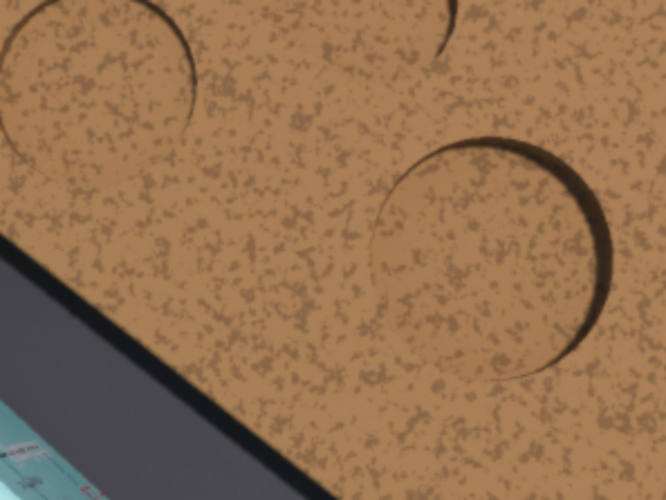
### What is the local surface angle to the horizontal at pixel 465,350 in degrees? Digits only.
0

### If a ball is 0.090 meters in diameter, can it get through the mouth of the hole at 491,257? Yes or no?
no

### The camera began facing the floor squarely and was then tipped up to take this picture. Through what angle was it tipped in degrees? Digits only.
4

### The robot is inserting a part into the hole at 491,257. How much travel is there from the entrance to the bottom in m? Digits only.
0.008

